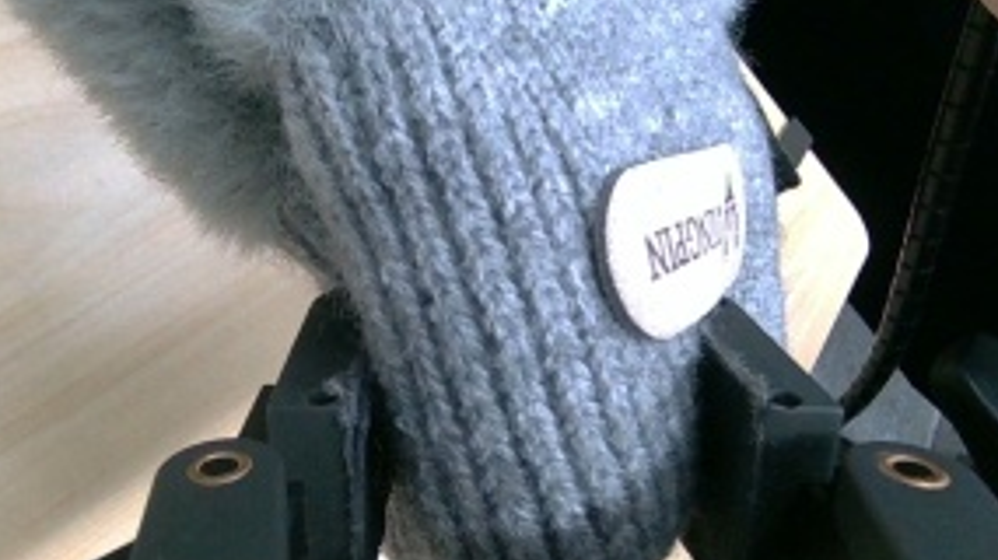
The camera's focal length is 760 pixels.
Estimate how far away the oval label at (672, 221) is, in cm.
8.1
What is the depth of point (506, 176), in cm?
7.5
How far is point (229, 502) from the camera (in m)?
0.062
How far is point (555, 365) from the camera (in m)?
0.076
